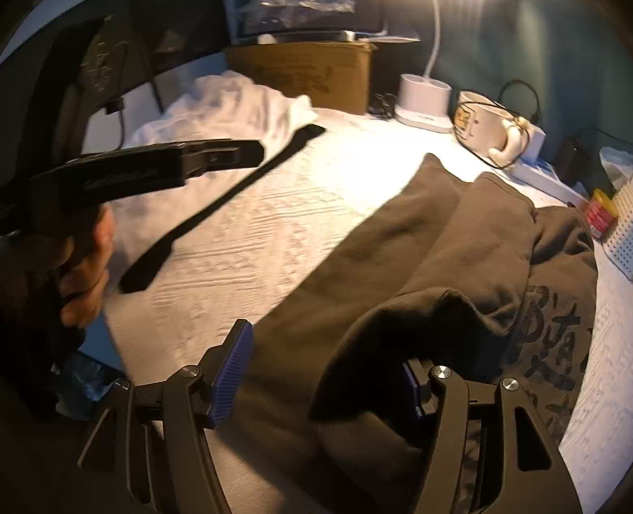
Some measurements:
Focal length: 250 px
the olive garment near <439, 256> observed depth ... 14.6 cm
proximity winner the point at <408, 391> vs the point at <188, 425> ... the point at <188, 425>
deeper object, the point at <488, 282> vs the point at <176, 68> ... the point at <176, 68>
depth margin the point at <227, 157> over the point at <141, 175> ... 4.9 cm
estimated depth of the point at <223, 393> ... 7.0 cm
